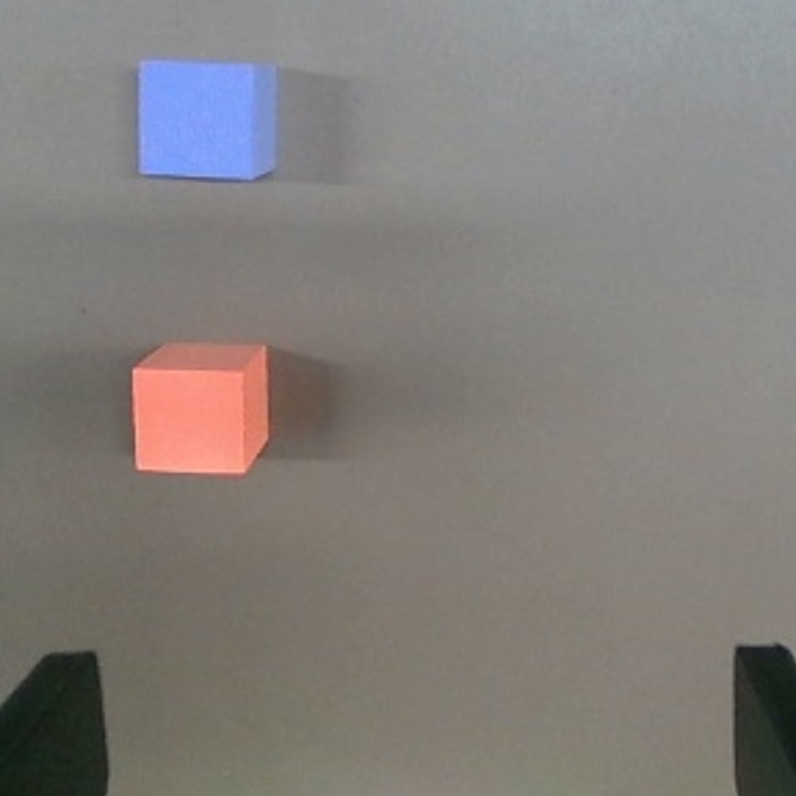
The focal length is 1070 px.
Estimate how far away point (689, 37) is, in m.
0.605
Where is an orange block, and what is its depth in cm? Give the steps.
Location: (197, 391)
Endpoints: (134, 409), (266, 409)
Apparent span = 266 - 134 = 132 px
Real span ≈ 7.3 cm
Distance = focal length × real span / apparent span = 1070 × 7.3 / 132 = 59.2 cm
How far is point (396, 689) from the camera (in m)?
0.695
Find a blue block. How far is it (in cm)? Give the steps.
Location: (203, 109)
Endpoints: (207, 64), (207, 178)
Apparent span = 178 - 64 = 114 px
Real span ≈ 5.9 cm
Distance = focal length × real span / apparent span = 1070 × 5.9 / 114 = 55.4 cm
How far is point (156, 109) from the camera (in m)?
0.558
